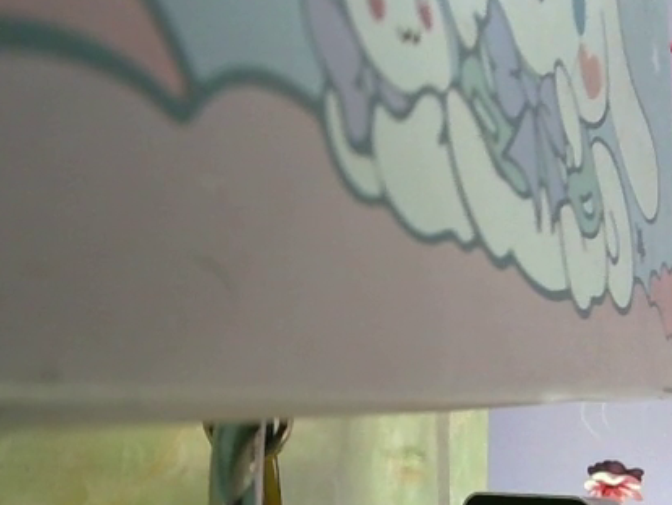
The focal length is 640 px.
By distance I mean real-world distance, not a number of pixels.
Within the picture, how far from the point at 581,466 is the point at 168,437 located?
0.514 m

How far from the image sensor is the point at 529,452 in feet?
1.925

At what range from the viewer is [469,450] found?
473 mm

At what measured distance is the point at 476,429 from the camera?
496mm

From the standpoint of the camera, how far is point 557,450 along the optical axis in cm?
57.9

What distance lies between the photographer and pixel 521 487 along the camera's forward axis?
58.0cm

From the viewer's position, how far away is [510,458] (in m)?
0.590

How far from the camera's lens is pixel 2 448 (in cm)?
10.4

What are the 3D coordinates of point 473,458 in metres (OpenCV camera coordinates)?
(0.102, 0.154, 0.478)

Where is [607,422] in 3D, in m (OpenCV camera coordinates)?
(0.237, 0.150, 0.572)

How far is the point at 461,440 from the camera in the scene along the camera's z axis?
0.445 m

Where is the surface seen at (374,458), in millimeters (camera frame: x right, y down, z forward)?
(17, 91, 279)

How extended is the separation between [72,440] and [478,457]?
0.430m

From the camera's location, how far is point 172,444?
0.488ft
